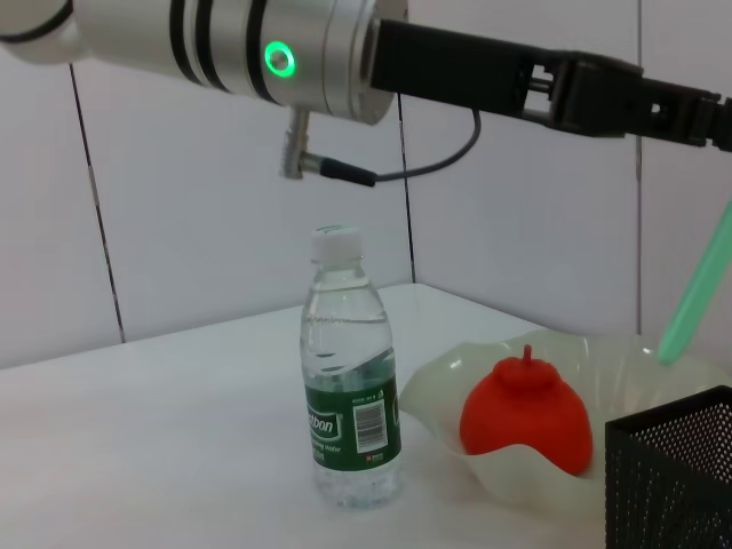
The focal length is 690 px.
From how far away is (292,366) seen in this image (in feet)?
2.304

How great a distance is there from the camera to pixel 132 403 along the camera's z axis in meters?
0.646

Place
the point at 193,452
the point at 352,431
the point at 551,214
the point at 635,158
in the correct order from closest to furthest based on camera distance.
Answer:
the point at 352,431
the point at 193,452
the point at 635,158
the point at 551,214

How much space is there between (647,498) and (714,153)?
37.0 centimetres

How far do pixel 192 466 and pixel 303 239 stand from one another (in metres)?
0.436

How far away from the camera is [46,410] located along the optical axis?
2.123 feet

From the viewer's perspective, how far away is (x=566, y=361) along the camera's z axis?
0.550m

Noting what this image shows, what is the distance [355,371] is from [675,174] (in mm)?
345

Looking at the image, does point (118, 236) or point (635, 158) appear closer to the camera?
point (635, 158)

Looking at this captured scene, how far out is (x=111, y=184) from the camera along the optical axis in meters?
0.800

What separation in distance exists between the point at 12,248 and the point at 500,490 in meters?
0.607

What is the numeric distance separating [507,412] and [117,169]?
55.6 centimetres

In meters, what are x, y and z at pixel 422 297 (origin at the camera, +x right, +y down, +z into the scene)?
(0.065, 0.028, 0.906)

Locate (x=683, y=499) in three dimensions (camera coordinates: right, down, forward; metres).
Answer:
(0.115, 0.082, 0.259)

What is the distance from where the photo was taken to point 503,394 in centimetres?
46.1

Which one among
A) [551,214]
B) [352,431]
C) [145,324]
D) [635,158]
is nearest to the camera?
[352,431]

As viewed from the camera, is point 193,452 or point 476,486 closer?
point 476,486

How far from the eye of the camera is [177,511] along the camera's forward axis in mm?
460

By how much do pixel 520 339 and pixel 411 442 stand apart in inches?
4.89

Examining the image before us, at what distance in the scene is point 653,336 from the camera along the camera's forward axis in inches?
25.30

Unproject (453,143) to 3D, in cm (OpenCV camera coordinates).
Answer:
(9.8, -16.3, 84.9)

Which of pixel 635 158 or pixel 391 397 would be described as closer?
pixel 391 397

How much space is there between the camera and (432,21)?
2.745 ft
